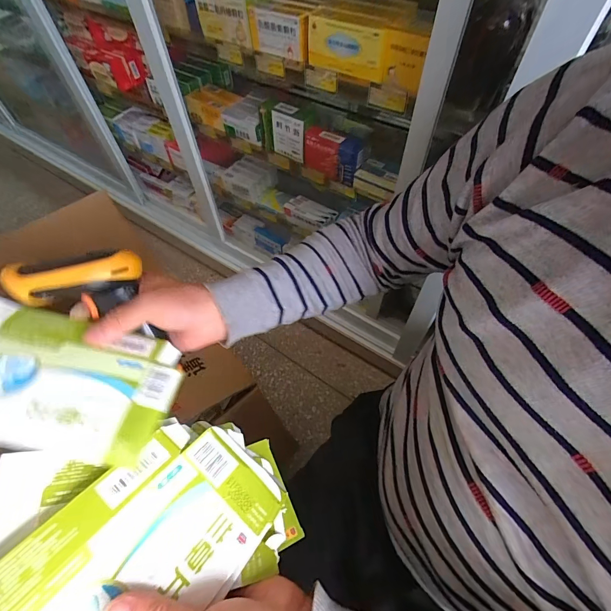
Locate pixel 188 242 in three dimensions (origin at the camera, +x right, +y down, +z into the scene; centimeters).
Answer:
(-45.6, -24.5, 132.6)

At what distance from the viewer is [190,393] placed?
3.428 feet

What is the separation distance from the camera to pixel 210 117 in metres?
0.873

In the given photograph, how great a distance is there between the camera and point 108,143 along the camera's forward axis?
1.230 m

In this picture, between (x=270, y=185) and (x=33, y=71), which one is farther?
(x=33, y=71)

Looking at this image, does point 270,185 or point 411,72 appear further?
point 270,185

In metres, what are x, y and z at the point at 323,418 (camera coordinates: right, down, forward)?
(0.053, 0.339, 1.023)

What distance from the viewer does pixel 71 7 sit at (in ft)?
2.936

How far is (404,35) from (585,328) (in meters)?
0.529

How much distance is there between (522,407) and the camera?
215 millimetres

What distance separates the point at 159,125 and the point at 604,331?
1267 mm

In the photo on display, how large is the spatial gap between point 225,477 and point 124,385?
115 mm

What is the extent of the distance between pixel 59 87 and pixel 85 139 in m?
0.358

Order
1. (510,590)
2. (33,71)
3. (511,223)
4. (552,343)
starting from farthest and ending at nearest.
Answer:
(33,71)
(510,590)
(511,223)
(552,343)

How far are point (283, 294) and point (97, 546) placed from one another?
0.248m

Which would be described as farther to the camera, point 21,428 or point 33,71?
point 33,71

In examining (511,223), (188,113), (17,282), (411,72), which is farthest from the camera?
(188,113)

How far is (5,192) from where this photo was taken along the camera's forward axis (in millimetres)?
1531

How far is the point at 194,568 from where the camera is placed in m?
0.243

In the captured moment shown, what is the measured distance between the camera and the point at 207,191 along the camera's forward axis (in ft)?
3.500

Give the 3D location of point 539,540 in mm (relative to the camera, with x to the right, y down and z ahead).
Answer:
(159, 160, 232)

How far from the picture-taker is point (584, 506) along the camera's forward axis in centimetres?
19.5

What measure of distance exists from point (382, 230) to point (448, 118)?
1.127ft
